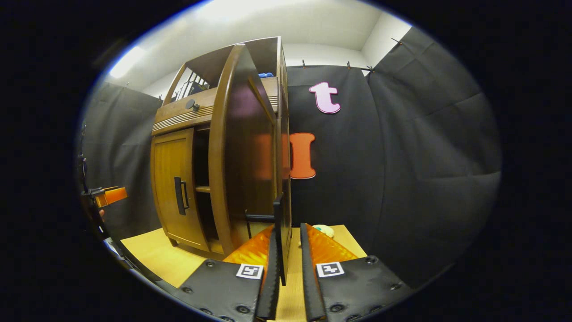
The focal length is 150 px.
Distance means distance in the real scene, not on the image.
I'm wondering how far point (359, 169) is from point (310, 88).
74 centimetres.
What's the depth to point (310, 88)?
91 centimetres.
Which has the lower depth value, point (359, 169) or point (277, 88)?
Point (277, 88).
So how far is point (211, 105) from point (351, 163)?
85 centimetres.
